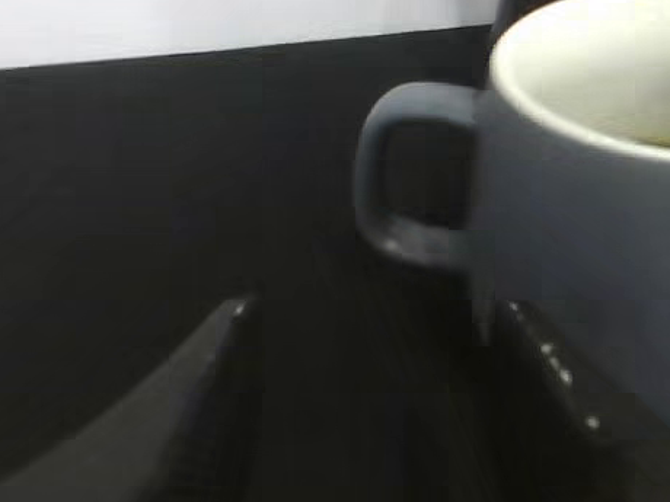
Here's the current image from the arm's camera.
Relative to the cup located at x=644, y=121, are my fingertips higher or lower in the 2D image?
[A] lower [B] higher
A
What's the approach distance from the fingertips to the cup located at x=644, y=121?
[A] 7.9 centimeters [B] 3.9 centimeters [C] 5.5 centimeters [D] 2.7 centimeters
A
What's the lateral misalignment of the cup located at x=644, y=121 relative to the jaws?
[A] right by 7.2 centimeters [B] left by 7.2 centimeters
A
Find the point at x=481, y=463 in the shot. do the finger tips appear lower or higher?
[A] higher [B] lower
A
